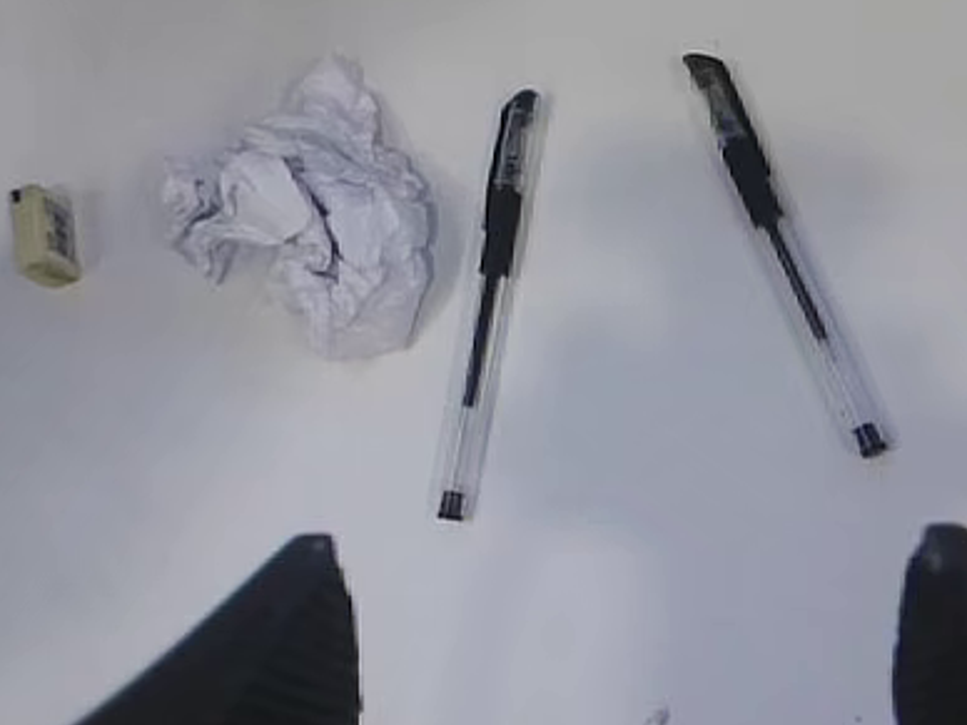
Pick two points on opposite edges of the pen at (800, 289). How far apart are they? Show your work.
Actual size ~ 14.9 cm
Opposite edges: (697, 56), (875, 457)
Apparent size = sqrt((875 - 697)**2 + (457 - 56)**2) = 439 px
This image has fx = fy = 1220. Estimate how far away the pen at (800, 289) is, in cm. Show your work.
Distance = focal length * actual size / apparent size = 1220 * 14.9 / 439 = 41.4 cm
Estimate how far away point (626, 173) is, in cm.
41.9
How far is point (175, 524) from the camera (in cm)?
41.3
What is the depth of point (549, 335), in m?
0.406
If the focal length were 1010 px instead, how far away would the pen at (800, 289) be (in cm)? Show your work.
Distance = focal length * actual size / apparent size = 1010 * 14.9 / 439 = 34.3 cm
